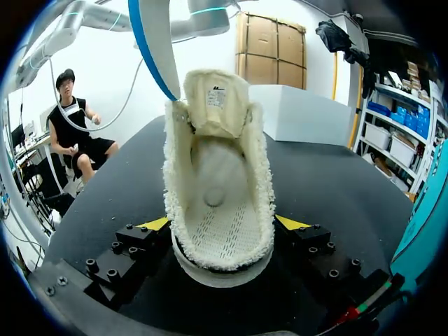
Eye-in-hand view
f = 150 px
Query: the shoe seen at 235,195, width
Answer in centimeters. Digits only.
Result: 7.2
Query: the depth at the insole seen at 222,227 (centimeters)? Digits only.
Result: 11.0
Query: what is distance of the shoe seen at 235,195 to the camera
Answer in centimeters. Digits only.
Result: 14.1
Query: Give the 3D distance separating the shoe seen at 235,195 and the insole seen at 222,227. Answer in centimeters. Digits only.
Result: 3.9
